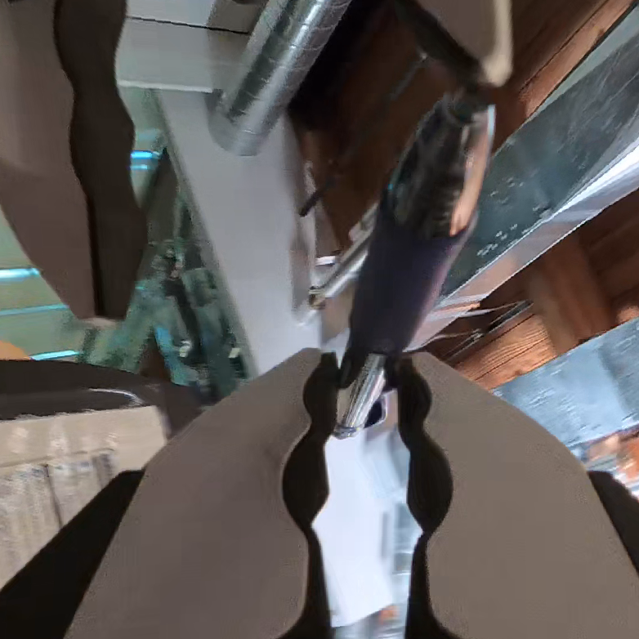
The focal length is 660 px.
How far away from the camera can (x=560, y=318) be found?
8.481 ft

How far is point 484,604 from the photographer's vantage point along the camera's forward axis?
2.76 inches

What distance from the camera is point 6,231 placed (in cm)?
520.1

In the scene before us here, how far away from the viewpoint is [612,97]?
1868 mm

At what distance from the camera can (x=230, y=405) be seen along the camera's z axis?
0.110 meters

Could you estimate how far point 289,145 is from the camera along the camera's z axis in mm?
4029

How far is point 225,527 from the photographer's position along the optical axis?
8.4 centimetres

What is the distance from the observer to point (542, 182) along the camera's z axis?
2117 millimetres

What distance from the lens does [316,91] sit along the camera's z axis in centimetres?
414.9
